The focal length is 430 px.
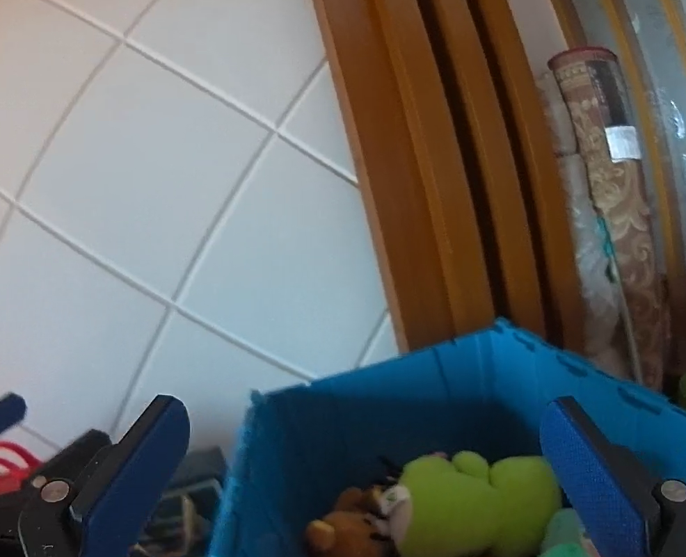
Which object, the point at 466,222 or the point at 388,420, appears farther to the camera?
the point at 466,222

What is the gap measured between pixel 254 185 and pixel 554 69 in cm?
86.6

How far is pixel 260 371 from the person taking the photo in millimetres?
886

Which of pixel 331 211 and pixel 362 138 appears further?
pixel 331 211

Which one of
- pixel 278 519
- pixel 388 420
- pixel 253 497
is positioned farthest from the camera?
pixel 388 420

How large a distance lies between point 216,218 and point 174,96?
27.9 centimetres

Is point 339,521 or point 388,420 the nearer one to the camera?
point 339,521

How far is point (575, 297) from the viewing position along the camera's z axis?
0.965 m

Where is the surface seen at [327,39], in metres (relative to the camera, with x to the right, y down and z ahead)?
(-0.037, -0.495, 0.792)

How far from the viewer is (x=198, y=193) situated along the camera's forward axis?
82.7 cm

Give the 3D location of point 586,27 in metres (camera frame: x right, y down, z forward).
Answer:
(0.827, -0.866, 1.112)

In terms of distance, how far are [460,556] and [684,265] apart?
1.226 meters

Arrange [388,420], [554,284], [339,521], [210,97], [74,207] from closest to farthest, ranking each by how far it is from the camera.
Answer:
[339,521]
[388,420]
[74,207]
[210,97]
[554,284]

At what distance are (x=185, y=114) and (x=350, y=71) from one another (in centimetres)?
35.1

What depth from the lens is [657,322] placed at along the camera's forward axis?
3.210 ft

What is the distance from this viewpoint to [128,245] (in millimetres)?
787

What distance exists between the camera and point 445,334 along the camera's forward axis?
0.892m

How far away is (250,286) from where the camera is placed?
34.28 inches

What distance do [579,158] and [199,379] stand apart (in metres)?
1.082

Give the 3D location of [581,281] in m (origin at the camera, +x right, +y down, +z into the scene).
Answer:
(0.602, 0.010, 0.968)

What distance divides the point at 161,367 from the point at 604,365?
3.582 ft

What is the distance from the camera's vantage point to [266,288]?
2.889 feet

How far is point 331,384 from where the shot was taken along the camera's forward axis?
24.51 inches
